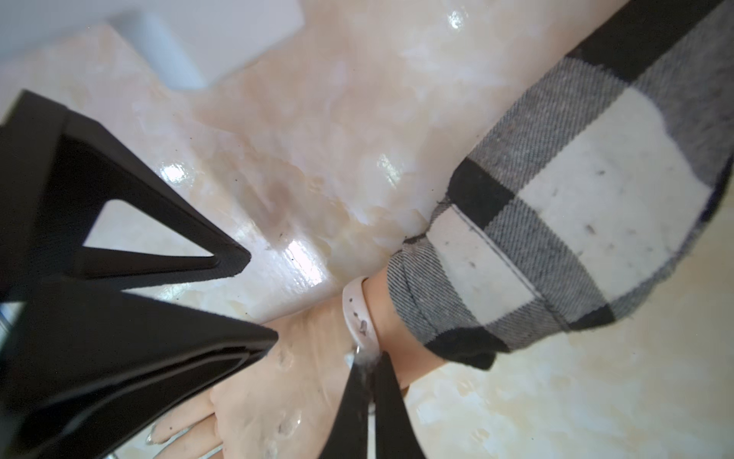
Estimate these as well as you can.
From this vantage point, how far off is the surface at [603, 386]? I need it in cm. 13.5 cm.
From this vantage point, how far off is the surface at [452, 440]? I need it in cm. 15.3 cm.
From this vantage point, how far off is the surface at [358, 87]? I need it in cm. 13.7 cm.
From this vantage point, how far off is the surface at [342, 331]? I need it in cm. 11.9 cm.
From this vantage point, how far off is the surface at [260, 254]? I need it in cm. 15.9 cm.
